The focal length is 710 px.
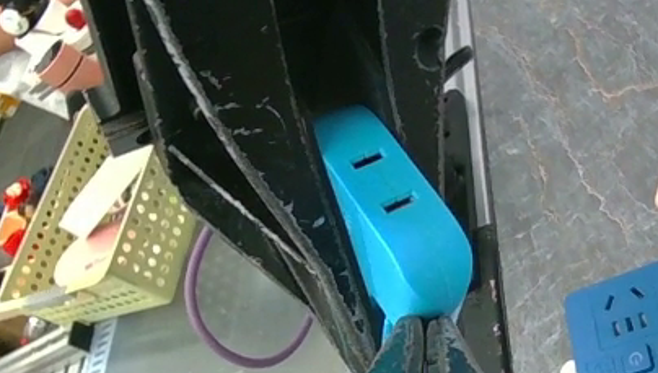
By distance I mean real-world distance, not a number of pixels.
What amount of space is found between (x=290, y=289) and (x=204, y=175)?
3.7 cm

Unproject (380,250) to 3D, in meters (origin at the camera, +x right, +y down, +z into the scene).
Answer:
(0.011, 0.013, 0.142)

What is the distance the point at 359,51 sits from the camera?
15.7 centimetres

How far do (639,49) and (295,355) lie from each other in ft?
1.17

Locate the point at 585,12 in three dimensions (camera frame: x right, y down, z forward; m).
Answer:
(0.208, -0.142, 0.559)

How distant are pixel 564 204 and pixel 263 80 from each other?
14.93 inches

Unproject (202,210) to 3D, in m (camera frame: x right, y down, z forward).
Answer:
(-0.032, 0.007, 0.193)

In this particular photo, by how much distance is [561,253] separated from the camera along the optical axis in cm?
45.2

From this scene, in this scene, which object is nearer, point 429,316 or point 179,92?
point 429,316

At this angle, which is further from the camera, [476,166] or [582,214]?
[476,166]

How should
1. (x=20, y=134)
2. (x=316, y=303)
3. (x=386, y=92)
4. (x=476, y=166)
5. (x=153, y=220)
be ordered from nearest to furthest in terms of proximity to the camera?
(x=386, y=92) → (x=316, y=303) → (x=476, y=166) → (x=153, y=220) → (x=20, y=134)

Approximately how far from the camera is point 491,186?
52.9 centimetres

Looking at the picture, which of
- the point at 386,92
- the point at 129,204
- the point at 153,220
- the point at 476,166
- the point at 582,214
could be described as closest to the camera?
the point at 386,92

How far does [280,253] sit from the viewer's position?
183 millimetres

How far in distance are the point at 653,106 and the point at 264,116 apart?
0.40m

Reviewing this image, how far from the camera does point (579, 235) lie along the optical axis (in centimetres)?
45.0

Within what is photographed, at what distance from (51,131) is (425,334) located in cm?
413.0

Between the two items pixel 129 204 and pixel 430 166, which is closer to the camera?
pixel 430 166

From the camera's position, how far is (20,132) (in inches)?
171.85

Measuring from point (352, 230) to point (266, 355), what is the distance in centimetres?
46.9

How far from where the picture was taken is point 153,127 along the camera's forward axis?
0.18m

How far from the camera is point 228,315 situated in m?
0.67

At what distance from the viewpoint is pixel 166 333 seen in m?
0.72
